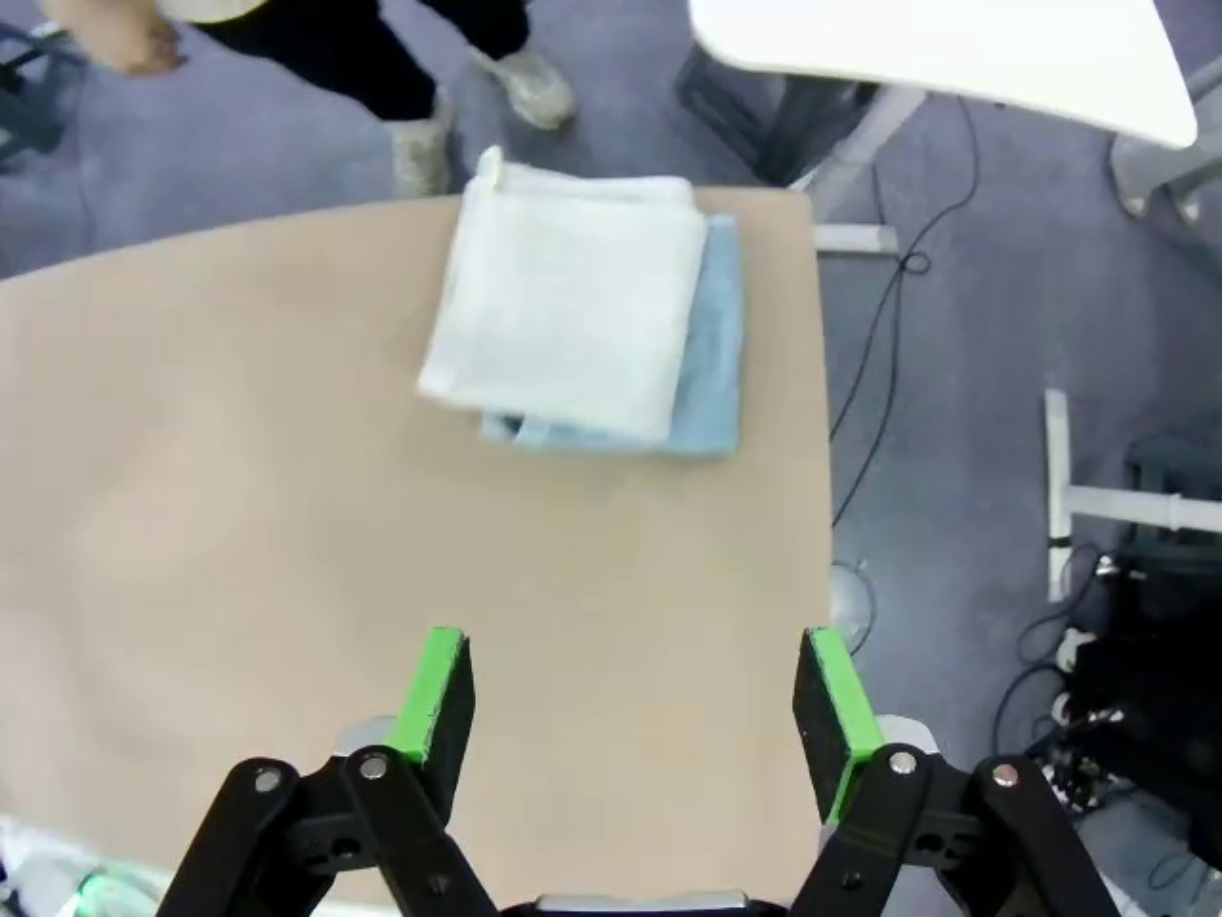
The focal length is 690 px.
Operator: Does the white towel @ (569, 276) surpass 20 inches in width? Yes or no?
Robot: no
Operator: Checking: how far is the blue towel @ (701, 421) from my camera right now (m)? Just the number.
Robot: 0.478
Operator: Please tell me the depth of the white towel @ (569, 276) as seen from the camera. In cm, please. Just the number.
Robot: 46.2
